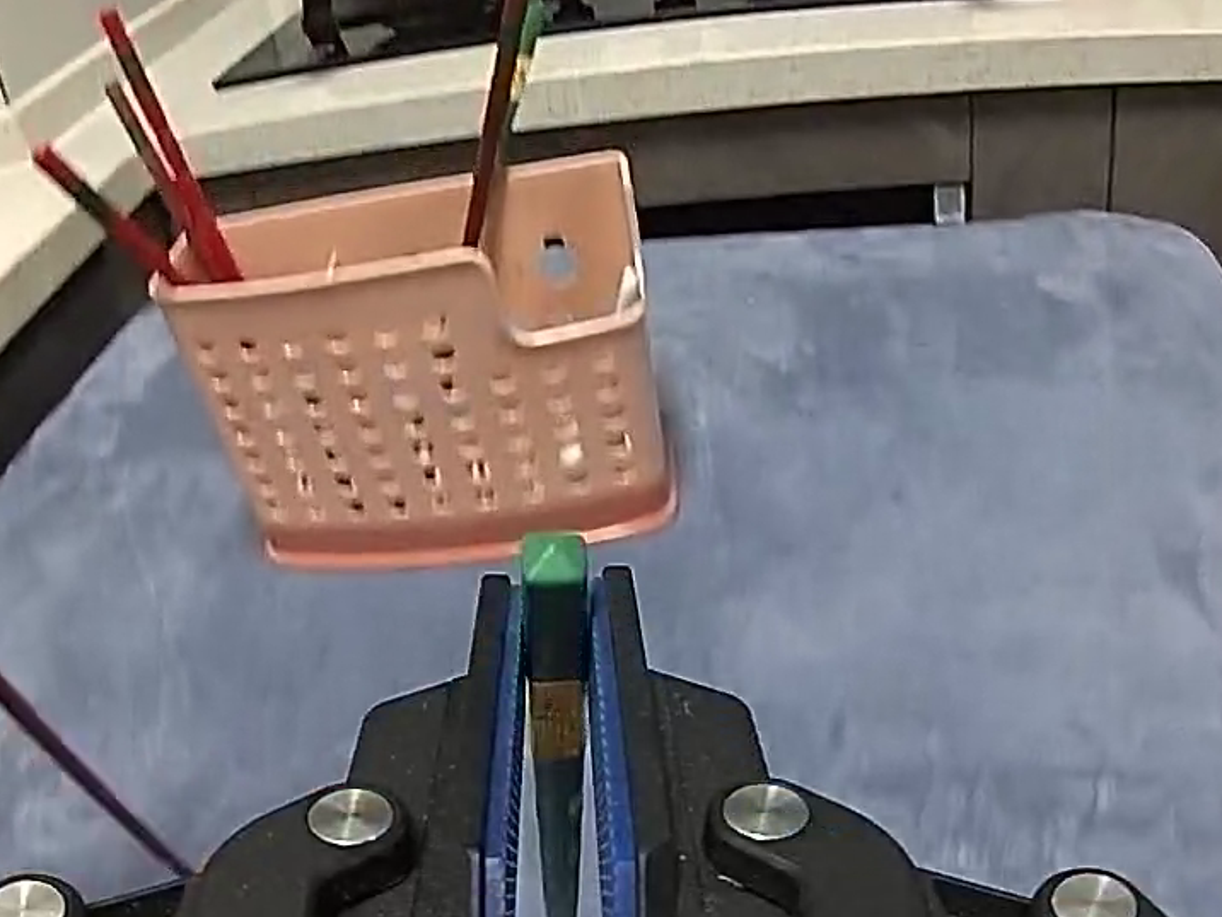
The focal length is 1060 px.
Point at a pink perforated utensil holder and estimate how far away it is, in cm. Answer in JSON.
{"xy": [415, 398], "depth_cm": 40.1}
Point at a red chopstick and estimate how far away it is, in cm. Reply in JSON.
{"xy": [64, 176], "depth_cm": 33.5}
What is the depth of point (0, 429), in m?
0.662
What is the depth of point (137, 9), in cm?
107.5
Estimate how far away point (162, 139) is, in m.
0.411
